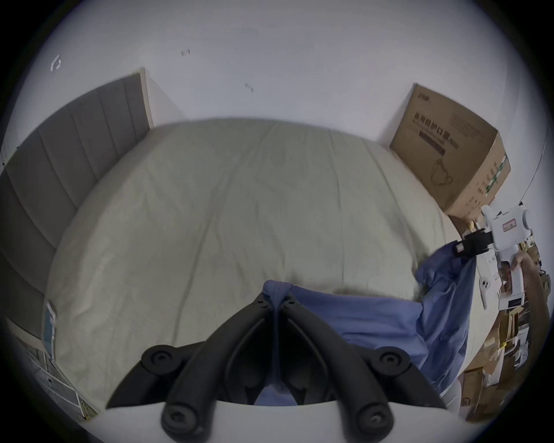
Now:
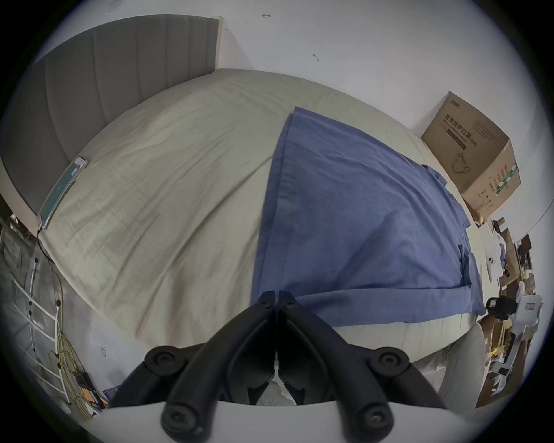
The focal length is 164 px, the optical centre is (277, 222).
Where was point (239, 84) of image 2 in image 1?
[152, 168]
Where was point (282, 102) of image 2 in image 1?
[183, 203]
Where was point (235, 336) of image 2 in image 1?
on the gripper
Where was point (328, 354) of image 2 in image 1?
on the gripper
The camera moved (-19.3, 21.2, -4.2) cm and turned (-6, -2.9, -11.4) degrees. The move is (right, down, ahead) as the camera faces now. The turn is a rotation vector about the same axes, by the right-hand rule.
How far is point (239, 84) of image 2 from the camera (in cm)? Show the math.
Same point in image 1: (152, 168)
Lens distortion: too large to triangulate
Estimated depth ≈ 44.5 cm
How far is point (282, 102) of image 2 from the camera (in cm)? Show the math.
Same point in image 1: (183, 203)
Lens distortion: too large to triangulate
Estimated depth ≈ 37.4 cm
